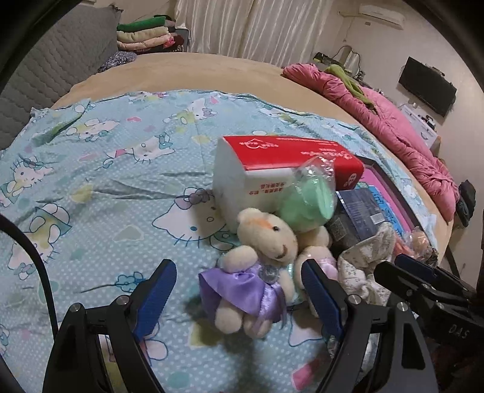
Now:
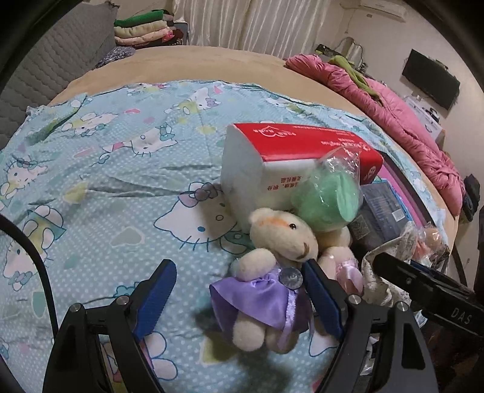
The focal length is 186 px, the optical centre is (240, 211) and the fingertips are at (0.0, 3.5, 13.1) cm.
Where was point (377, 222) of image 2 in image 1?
[353, 224]
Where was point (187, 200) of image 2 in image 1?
[182, 203]
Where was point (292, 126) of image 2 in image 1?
[276, 138]
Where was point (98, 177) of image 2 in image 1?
[103, 180]
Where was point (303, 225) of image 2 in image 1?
[285, 226]
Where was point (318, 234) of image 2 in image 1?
[298, 235]
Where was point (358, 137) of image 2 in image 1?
[341, 147]
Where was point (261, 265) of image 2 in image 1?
[245, 260]
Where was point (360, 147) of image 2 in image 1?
[341, 156]
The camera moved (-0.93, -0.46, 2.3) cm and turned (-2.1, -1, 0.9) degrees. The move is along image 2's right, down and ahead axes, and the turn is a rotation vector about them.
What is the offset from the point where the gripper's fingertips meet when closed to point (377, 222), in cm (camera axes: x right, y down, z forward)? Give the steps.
Same point in image 1: (353, 224)
Lens distortion: too large to triangulate
Depth by eye: about 13.7 cm
Right of the camera: about 12.6 cm
Down from the camera: about 1.0 cm
Offset = (right, down, depth) - fingertips = (12.6, 1.0, 13.7) - (0.0, 3.5, 13.1) = (12.6, -2.5, 0.6) cm
Would the fingertips close on that exact spot? no
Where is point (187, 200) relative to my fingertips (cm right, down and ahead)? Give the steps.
Same point in image 1: (182, 203)
Lens distortion: small
With the camera's turn undone = (182, 203) rotated by (2.1, 1, -0.9) degrees = (185, 197)
Parallax in y = 197 - 200 = -3 px, too small to triangulate
Depth by eye: about 18.3 cm
Right of the camera = (x - centre x) * depth / focal length = (187 - 240) * 18.3 / 186 = -5.2 cm
Down from the camera = (y - centre y) * depth / focal length = (200 - 211) * 18.3 / 186 = -1.1 cm
Offset = (right, down, depth) - fingertips = (-5.2, -1.1, 18.3) - (0.0, 3.5, 13.1) = (-5.2, -4.6, 5.2) cm
Would the fingertips close on that exact spot? no
